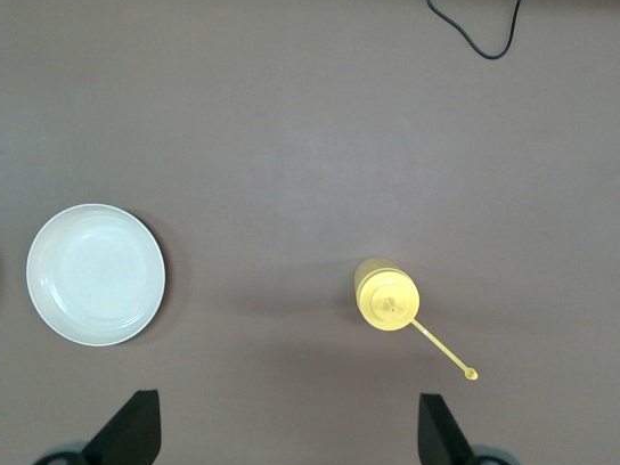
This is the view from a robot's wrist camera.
The mustard bottle at (386, 296): still ahead of the fingertips after they advance 20 in in the direction they face?
No

lateral delta fingertips to the mustard bottle at (386, 296)
(Unit: inches)
Right by 3.1 in

